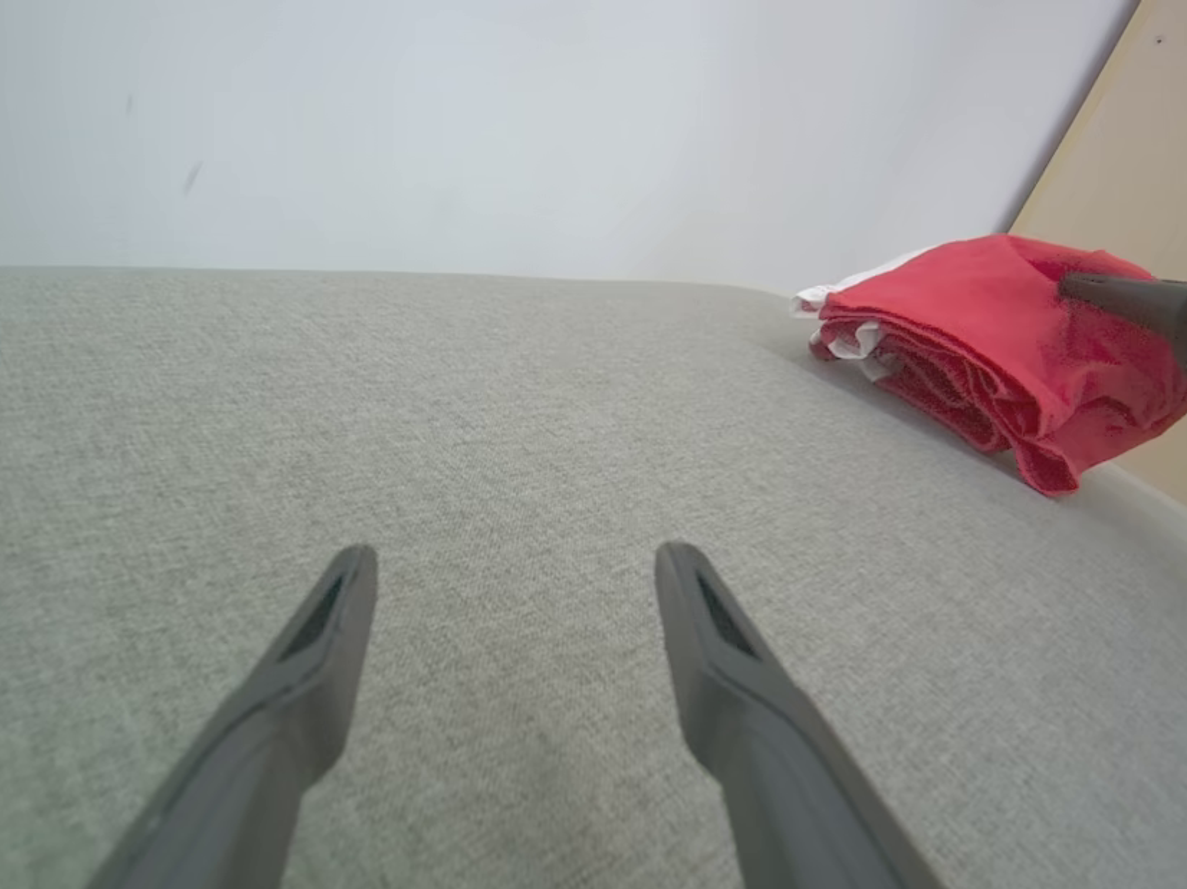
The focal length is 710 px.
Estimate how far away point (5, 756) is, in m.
0.092
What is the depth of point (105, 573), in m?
0.123
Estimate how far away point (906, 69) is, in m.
0.619
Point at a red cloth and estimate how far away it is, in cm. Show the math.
Location: (1054, 382)
Edge pixels: (902, 265), (1167, 427)
Apparent span = sqrt((1167 - 902)^2 + (427 - 265)^2) = 311 px
Real span ≈ 13.5 cm
Depth = focal length * real span / apparent span = 710 * 13.5 / 311 = 30.8 cm
